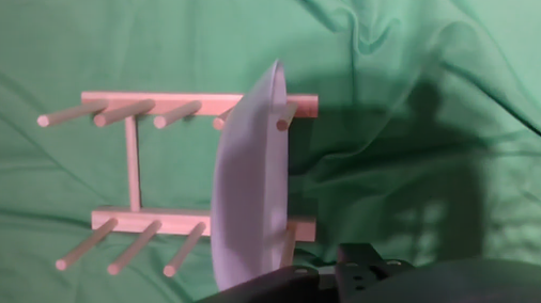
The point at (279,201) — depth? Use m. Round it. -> 0.44 m
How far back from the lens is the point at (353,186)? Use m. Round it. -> 0.43 m
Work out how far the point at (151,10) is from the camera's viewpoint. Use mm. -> 423 mm
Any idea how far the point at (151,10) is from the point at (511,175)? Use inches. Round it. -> 14 in
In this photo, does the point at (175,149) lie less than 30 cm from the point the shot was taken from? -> No
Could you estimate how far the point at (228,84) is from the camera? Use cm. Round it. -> 43 cm
